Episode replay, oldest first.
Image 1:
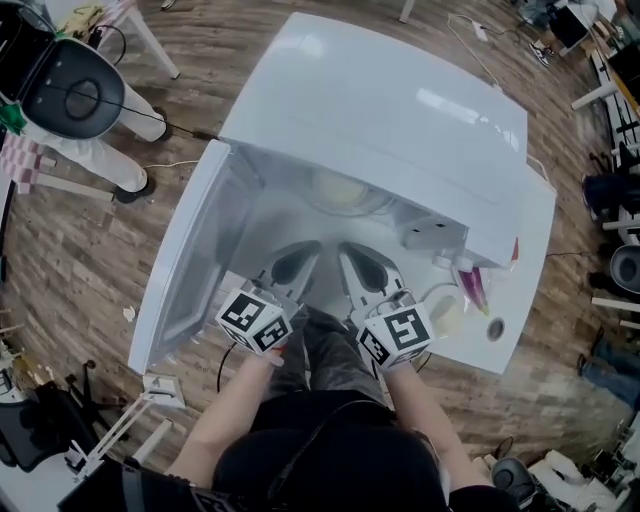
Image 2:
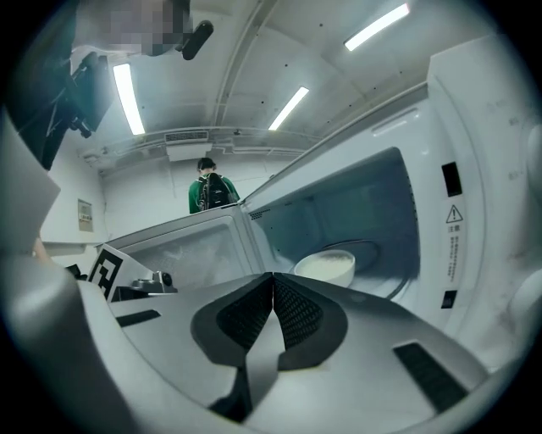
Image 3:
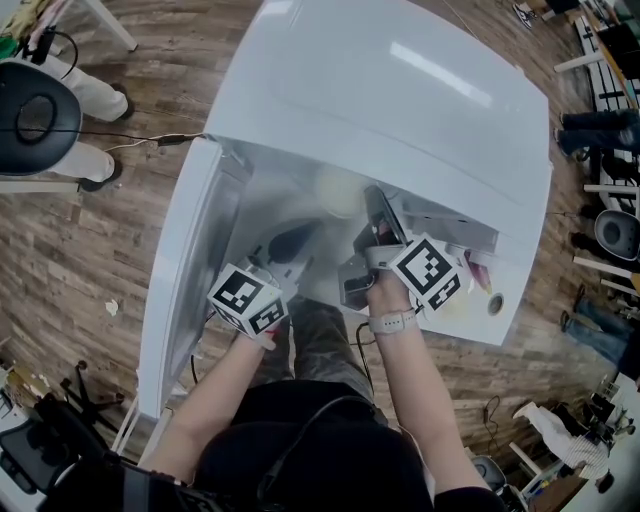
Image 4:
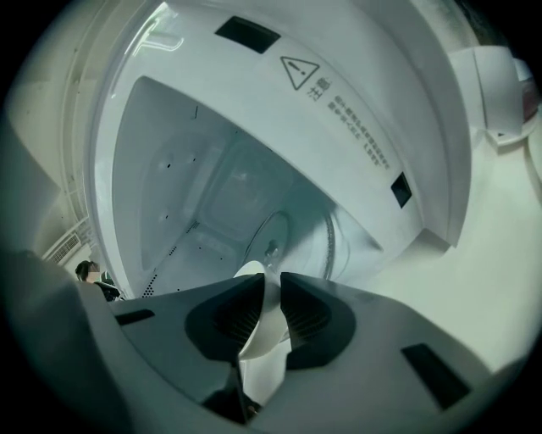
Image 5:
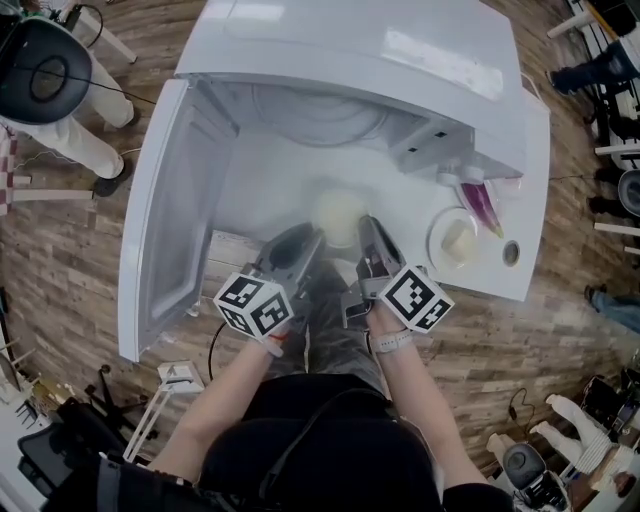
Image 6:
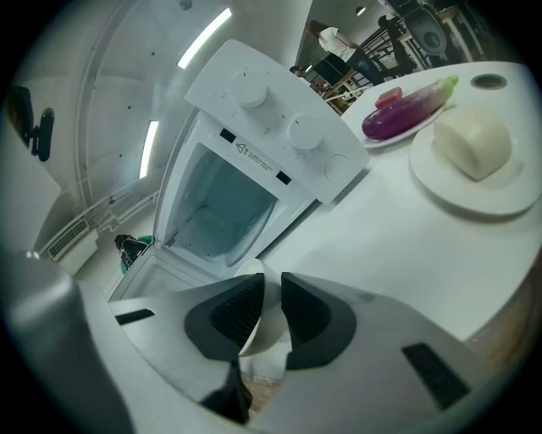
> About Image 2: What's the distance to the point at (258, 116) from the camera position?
Its depth is about 2.90 meters.
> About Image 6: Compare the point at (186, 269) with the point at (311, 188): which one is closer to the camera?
The point at (311, 188).
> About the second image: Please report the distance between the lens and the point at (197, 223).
About 0.24 meters from the camera.
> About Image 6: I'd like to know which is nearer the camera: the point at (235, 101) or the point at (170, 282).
The point at (235, 101) is nearer the lens.
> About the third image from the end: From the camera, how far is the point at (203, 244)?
0.32 meters.
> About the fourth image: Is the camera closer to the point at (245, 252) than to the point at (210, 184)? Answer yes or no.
No
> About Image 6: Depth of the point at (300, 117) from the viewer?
Close to 0.11 meters.
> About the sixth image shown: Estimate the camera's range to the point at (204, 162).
It's 0.29 meters away.
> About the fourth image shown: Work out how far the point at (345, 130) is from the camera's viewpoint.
Estimated at 0.04 meters.
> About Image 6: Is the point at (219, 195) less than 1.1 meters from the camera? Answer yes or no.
Yes
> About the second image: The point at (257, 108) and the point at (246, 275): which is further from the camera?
the point at (257, 108)
